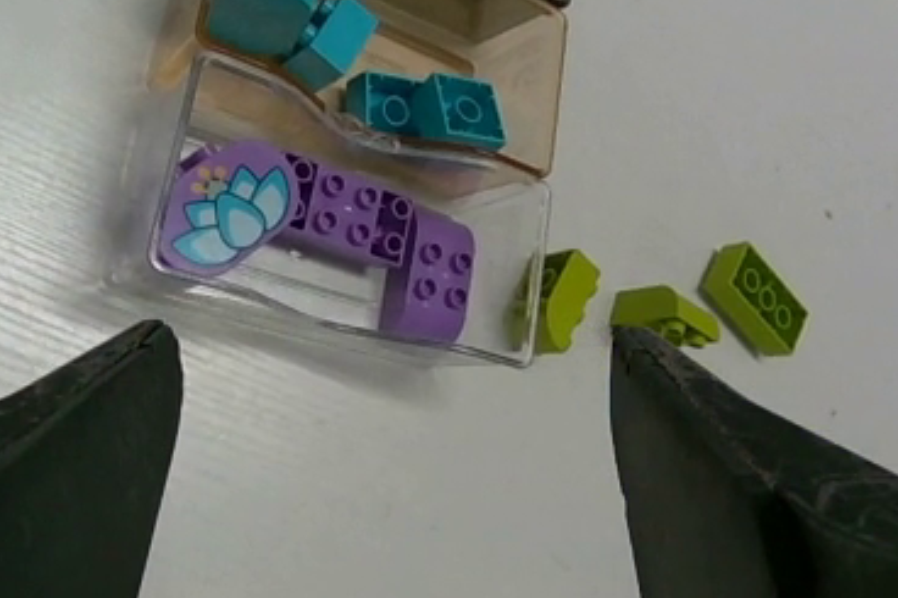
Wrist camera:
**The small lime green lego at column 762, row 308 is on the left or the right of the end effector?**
right

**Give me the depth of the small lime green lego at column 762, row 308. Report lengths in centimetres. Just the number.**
53.8

